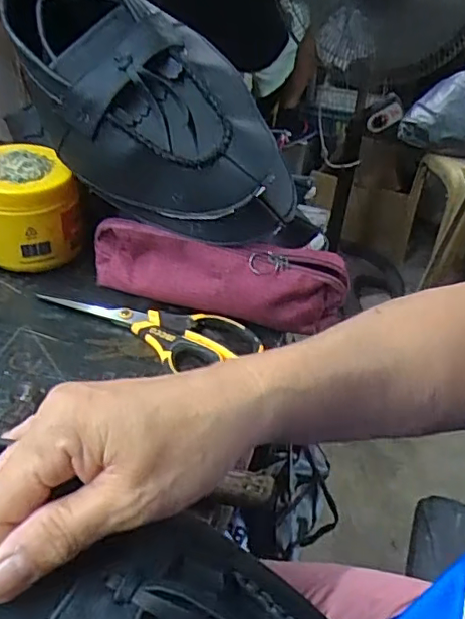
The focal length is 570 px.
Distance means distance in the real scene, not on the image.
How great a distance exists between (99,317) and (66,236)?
96mm

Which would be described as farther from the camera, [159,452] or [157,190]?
[157,190]

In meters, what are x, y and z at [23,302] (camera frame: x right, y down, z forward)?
(-0.187, -0.006, 0.520)

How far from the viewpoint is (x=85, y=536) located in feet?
0.72

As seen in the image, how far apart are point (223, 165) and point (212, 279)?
0.10 meters

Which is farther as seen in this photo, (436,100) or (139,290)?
(436,100)

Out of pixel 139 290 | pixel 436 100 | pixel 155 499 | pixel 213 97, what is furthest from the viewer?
pixel 436 100

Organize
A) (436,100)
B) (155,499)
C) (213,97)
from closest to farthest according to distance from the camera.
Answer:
(155,499), (213,97), (436,100)

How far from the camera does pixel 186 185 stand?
0.47 metres

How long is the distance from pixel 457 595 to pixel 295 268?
0.27m

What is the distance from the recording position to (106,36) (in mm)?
469

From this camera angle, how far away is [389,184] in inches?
77.30

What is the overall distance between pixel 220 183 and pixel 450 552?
1.475 feet

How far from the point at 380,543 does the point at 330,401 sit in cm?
96.7

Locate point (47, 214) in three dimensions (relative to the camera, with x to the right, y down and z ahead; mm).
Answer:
(-166, -85, 519)

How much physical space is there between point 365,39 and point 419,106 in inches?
9.78

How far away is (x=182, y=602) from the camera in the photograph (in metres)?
0.23

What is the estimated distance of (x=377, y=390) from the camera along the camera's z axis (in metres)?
0.29

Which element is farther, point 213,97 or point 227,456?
point 213,97

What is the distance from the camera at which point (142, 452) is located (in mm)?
222

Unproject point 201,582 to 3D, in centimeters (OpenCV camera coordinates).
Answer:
(-1.3, 11.4, 24.2)

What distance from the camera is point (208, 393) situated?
0.24 m

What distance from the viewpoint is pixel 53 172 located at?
52.3cm
